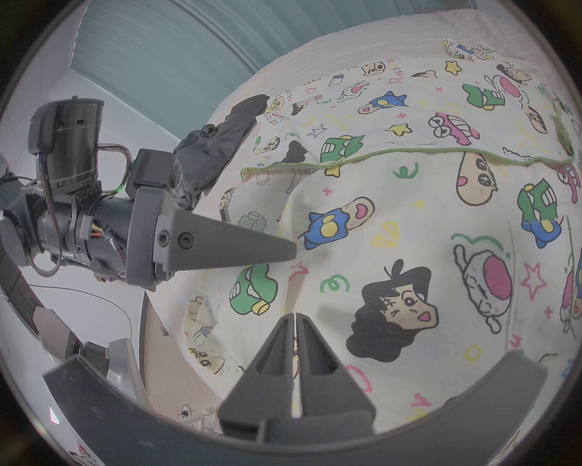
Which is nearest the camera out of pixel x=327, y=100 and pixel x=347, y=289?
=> pixel x=347, y=289
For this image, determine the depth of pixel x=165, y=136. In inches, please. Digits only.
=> 64.1
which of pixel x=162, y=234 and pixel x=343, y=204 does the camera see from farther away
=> pixel x=343, y=204
